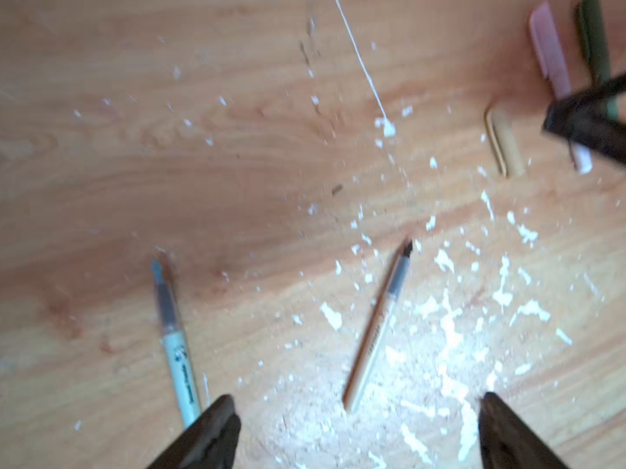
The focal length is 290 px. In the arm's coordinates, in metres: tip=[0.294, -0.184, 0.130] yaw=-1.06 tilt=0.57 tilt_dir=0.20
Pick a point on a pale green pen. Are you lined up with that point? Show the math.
Pale green pen: at (176, 344)
Where the gripper would land: (318, 331)
Error right in the image: about -0.090 m
Error up in the image: about -0.002 m
Image right, in the arm's axes = (cos(yaw), sin(yaw)) = (cos(-1.06), sin(-1.06)) = (0.489, -0.872)
Image up, in the arm's axes = (-sin(yaw), cos(yaw)) = (0.872, 0.489)
Move = error right * image right + error up * image up = -0.090 * (0.489, -0.872) + (-0.002) * (0.872, 0.489) = (-0.046, 0.078) m
New position = tip + move = (0.294, -0.184) + (-0.046, 0.078) = (0.248, -0.106) m
Distance to move = sqrt((-0.046)^2 + 0.078^2) = 0.091 m
Lined up (within 0.02 m)? 0.091 >= 0.02, so no
